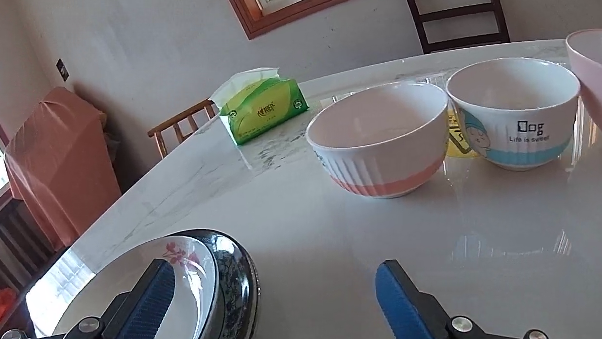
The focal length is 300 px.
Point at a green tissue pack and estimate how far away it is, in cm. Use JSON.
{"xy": [255, 101], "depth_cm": 45.8}
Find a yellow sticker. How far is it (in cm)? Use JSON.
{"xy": [458, 145], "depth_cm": 23.6}
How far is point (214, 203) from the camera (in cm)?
35.1
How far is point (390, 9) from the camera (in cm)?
87.6
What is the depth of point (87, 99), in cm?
206.9
